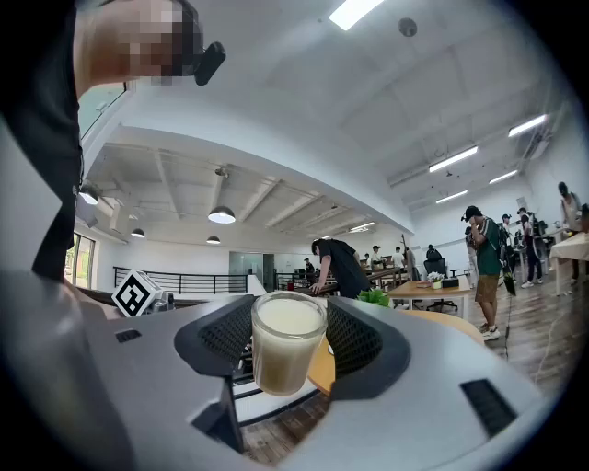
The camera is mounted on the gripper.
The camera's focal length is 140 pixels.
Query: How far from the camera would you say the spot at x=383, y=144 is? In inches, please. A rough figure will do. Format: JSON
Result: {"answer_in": 98}
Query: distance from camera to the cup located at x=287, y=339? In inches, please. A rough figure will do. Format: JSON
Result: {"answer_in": 3}
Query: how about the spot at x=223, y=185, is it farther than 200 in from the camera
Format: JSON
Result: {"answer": false}
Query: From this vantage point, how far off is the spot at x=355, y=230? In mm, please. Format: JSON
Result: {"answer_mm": 6117}
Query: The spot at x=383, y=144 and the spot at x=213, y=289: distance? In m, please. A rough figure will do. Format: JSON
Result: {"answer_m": 7.54}
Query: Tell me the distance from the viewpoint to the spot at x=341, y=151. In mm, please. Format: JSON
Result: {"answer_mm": 2283}
